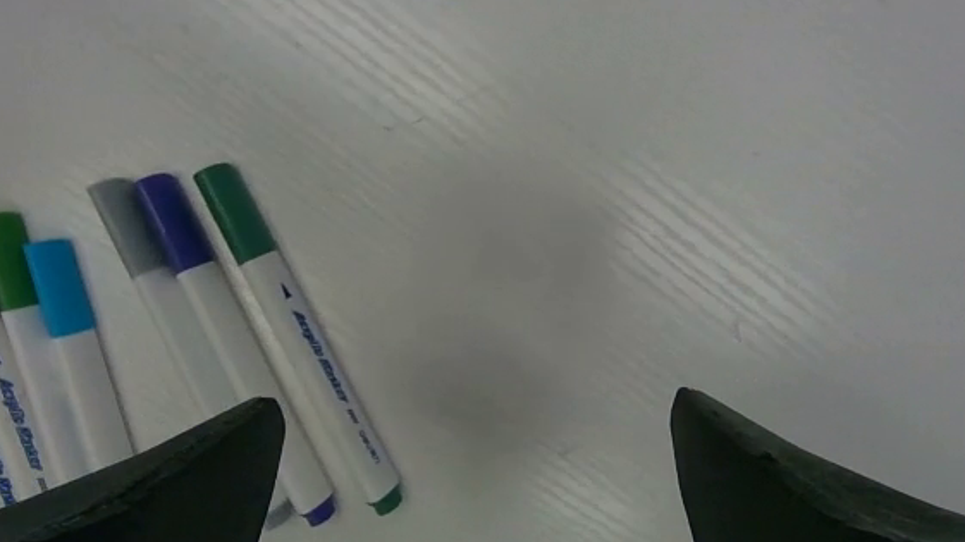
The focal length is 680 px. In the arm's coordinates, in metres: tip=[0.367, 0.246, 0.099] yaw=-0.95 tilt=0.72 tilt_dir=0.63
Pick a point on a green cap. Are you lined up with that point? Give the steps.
Green cap: at (229, 202)
Where the gripper would land if lowered vertically: (485, 348)
Gap right in the picture ≈ -0.076 m
Gap up in the picture ≈ 0.047 m
Picture right, in the arm's axes = (cos(yaw), sin(yaw)) = (cos(-0.95), sin(-0.95)) = (0.582, -0.813)
Picture up, in the arm's axes = (-sin(yaw), cos(yaw)) = (0.813, 0.582)
Move = gap right × picture right + gap up × picture up = -0.076 × (0.582, -0.813) + 0.047 × (0.813, 0.582) = (-0.006, 0.089) m
Target = tip + move = (0.367, 0.246) + (-0.006, 0.089) = (0.361, 0.335) m
Length of the move = √((-0.006)² + 0.089²) = 0.089 m
Lined up (within 0.02 m)? 0.089 ≥ 0.02, so no
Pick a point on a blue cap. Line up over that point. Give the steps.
Blue cap: at (164, 202)
Where the gripper would land if lowered vertically: (485, 348)
Gap right in the picture ≈ -0.097 m
Gap up in the picture ≈ 0.047 m
Picture right, in the arm's axes = (cos(yaw), sin(yaw)) = (cos(-0.95), sin(-0.95)) = (0.582, -0.813)
Picture up, in the arm's axes = (-sin(yaw), cos(yaw)) = (0.813, 0.582)
Move = gap right × picture right + gap up × picture up = -0.097 × (0.582, -0.813) + 0.047 × (0.813, 0.582) = (-0.018, 0.106) m
Target = tip + move = (0.367, 0.246) + (-0.018, 0.106) = (0.349, 0.352) m
Length of the move = √((-0.018)² + 0.106²) = 0.108 m
Lined up already (within 0.02 m)? 0.108 ≥ 0.02, so no
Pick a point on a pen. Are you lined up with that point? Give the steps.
Pen: at (272, 281)
Where the gripper would land if lowered vertically: (485, 348)
Gap right in the picture ≈ -0.067 m
Gap up in the picture ≈ 0.022 m
Picture right, in the arm's axes = (cos(yaw), sin(yaw)) = (cos(-0.95), sin(-0.95)) = (0.582, -0.813)
Picture up, in the arm's axes = (-sin(yaw), cos(yaw)) = (0.813, 0.582)
Move = gap right × picture right + gap up × picture up = -0.067 × (0.582, -0.813) + 0.022 × (0.813, 0.582) = (-0.021, 0.067) m
Target = tip + move = (0.367, 0.246) + (-0.021, 0.067) = (0.346, 0.313) m
Length of the move = √((-0.021)² + 0.067²) = 0.070 m
Lined up (within 0.02 m)? 0.070 ≥ 0.02, so no
